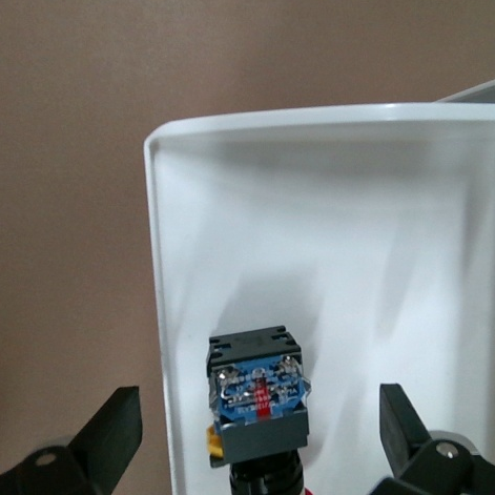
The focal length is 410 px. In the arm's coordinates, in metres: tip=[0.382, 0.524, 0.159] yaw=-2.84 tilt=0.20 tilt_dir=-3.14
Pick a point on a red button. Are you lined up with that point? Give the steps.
Red button: pixel (261, 403)
Spot straight below the gripper: (260, 392)
Error right in the image ~ -0.003 m
Error up in the image ~ 0.010 m (as if seen from straight overhead; perspective puts the point's pixel below the landing spot)
Image right, in the arm's axes = (cos(yaw), sin(yaw)) = (cos(-2.84), sin(-2.84)) = (-0.955, -0.297)
Image up, in the arm's axes = (-sin(yaw), cos(yaw)) = (0.297, -0.955)
Move = error right * image right + error up * image up = -0.003 * (-0.955, -0.297) + 0.010 * (0.297, -0.955) = (0.006, -0.009) m
Goal = tip + move = (0.382, 0.524) + (0.006, -0.009) = (0.388, 0.515) m
Distance to move = sqrt(0.006**2 + (-0.009)**2) = 0.011 m
Lined up (within 0.02 m)? 0.011 < 0.02, so yes
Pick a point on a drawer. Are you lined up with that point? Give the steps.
Drawer: pixel (369, 254)
Spot straight below the gripper: (260, 392)
Error right in the image ~ 0.048 m
Error up in the image ~ 0.053 m
Image right, in the arm's axes = (cos(yaw), sin(yaw)) = (cos(-2.84), sin(-2.84)) = (-0.955, -0.297)
Image up, in the arm's axes = (-sin(yaw), cos(yaw)) = (0.297, -0.955)
Move = error right * image right + error up * image up = 0.048 * (-0.955, -0.297) + 0.053 * (0.297, -0.955) = (-0.030, -0.065) m
Goal = tip + move = (0.382, 0.524) + (-0.030, -0.065) = (0.352, 0.459) m
Distance to move = sqrt((-0.030)**2 + (-0.065)**2) = 0.072 m
Lined up (within 0.02 m)? 0.072 >= 0.02, so no
